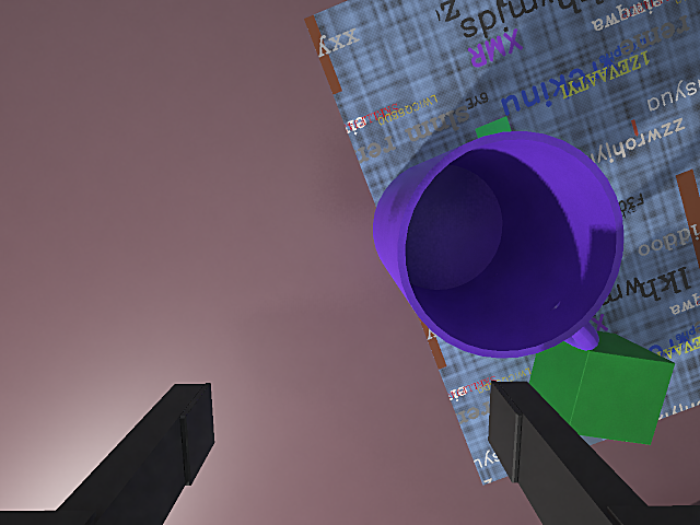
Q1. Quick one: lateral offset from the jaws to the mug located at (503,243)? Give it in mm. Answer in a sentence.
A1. Compared with the fingertips, the mug located at (503,243) sits off to the side by 99 millimetres to the right.

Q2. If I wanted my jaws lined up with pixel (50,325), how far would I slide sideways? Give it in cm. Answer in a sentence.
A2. Laterally, pixel (50,325) lies away from the gripper tips by 20 centimetres to the left.

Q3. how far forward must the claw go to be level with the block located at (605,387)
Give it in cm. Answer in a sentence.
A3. The axial distance from the jaws to the block located at (605,387) is 8 centimetres.

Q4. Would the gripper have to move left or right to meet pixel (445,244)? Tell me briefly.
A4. Measured against the claw, pixel (445,244) lies right.

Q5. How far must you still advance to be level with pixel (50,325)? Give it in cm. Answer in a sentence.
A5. Pixel (50,325) lies ahead of the gripper tips, along the gripper axis, by 12 centimetres.

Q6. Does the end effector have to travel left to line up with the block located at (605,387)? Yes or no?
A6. No.

